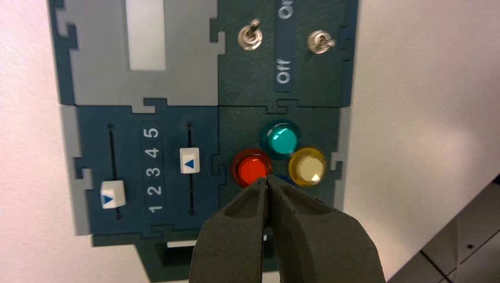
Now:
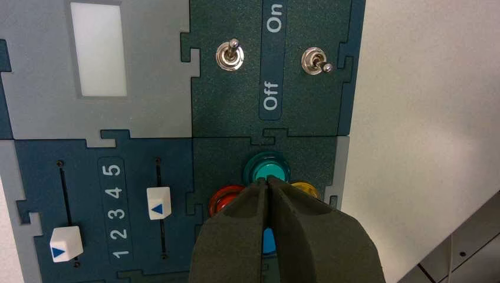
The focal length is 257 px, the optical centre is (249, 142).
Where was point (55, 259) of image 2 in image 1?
[104, 205]
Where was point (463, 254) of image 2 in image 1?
[470, 247]
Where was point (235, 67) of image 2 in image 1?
[253, 47]
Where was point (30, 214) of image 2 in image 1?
[84, 170]
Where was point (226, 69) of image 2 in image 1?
[246, 48]
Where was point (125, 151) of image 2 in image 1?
[163, 116]
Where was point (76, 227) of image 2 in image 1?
[121, 181]
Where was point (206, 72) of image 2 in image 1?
[230, 51]
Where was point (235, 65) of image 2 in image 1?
[254, 45]
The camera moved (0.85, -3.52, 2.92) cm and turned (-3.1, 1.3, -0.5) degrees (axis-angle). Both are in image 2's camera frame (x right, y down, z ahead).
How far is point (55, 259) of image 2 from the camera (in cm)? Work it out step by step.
In image 1: (104, 205)
Lens distortion: small
Corrected for the turn = (104, 205) rotated by (3.1, -1.3, 0.5) degrees = (97, 190)
Shift in y = 190 - 259 = -69 px
Pixels from centre = 190 - 142 = 48 px
Depth = (focal length * move down - pixels from centre * move ahead) / shift = (257 * (-3.52) - 48 * 2.92) / (-69) = (-904.64 - 140.16) / (-69) = -1044.8 / (-69) = 15.1 cm
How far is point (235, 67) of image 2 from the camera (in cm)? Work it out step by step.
In image 1: (253, 47)
Lens distortion: small
Corrected for the turn = (253, 47) rotated by (3.1, -1.3, 0.5) degrees = (248, 31)
Shift in y = 31 - 67 = -36 px
Pixels from centre = 31 - 142 = -111 px
Depth = (focal length * move down - pixels from centre * move ahead) / shift = (257 * (-3.52) - (-111) * 2.92) / (-36) = (-904.64 - (-324.12)) / (-36) = -580.52 / (-36) = 16.1 cm
